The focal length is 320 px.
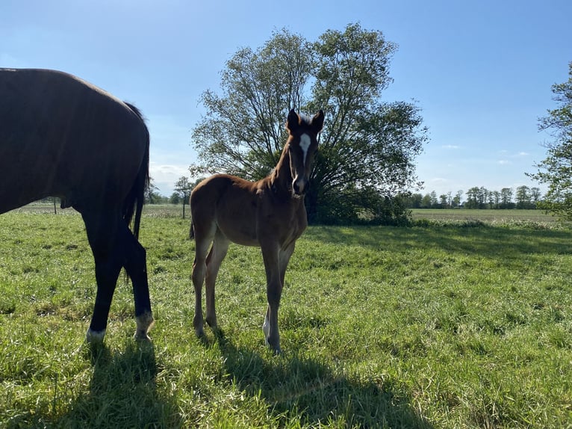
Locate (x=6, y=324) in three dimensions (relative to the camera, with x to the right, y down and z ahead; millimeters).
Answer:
(-3175, 1250, 3666)

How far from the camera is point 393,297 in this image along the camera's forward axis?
19.5 feet

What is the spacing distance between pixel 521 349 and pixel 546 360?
1.02 ft

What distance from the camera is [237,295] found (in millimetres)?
5918

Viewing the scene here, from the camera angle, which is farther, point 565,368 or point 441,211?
point 441,211

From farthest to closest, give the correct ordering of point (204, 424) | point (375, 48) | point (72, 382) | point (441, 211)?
point (441, 211), point (375, 48), point (72, 382), point (204, 424)

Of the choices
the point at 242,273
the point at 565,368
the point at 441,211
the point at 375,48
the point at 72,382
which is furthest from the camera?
the point at 441,211

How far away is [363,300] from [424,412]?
3.62m

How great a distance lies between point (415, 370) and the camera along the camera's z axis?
2.92 meters

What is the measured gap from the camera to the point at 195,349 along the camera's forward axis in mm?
3125

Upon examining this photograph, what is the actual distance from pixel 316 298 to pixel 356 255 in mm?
4402

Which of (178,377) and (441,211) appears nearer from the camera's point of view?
(178,377)

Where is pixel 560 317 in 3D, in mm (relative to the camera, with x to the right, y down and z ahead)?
(4176, 1562, 4914)

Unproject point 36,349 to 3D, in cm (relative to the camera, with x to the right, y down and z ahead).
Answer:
(-215, 117, 279)

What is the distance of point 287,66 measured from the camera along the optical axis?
23.5m

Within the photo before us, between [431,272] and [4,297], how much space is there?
860 centimetres

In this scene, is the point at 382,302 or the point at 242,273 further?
the point at 242,273

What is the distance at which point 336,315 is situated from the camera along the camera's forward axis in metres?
4.69

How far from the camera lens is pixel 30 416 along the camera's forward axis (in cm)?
203

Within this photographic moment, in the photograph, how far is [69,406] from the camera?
2109mm

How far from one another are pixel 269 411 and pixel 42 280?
5649mm

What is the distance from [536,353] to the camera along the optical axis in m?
3.39

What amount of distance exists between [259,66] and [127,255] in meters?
23.1
